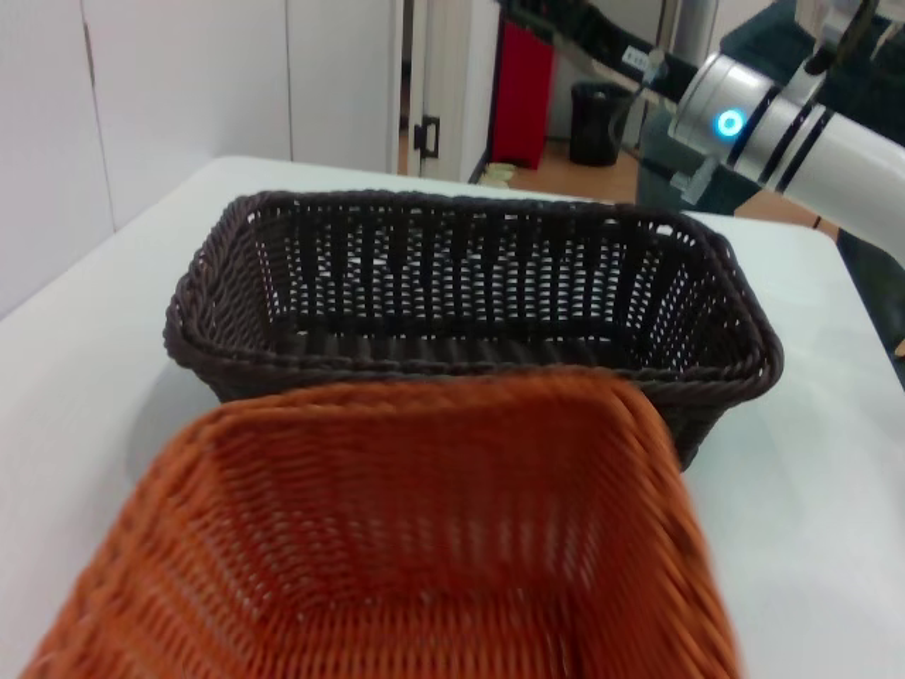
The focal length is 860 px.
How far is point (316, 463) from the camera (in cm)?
33.9
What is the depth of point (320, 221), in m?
0.529
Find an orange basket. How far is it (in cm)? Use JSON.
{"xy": [398, 538], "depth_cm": 36.3}
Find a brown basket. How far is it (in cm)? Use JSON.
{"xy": [467, 283], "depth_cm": 54.4}
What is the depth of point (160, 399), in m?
0.507
